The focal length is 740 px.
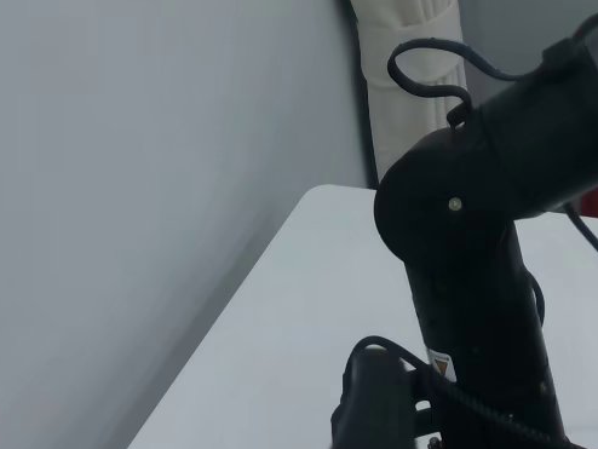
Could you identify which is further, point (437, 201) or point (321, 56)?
point (321, 56)

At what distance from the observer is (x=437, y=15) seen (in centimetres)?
109.7

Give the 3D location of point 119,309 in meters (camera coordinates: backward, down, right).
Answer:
(-0.754, 0.086, -0.183)

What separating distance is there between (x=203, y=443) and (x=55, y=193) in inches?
10.75

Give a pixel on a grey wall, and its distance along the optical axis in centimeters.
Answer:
(87,182), 68.4 centimeters

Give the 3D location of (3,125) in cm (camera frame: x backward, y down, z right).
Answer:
(-58.8, -7.8, -23.2)

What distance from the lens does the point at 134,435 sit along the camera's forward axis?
31.93 inches

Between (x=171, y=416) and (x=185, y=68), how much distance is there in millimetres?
363

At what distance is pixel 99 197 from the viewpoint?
0.703 meters

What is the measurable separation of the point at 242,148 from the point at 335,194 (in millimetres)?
133

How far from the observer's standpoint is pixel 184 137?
812 mm

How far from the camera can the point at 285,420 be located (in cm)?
70.5

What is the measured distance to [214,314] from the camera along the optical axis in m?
0.929

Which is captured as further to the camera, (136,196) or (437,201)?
(136,196)

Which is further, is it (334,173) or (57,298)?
(334,173)

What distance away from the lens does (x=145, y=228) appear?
0.773 meters

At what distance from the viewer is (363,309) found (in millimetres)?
788

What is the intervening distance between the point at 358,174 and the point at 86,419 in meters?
0.716
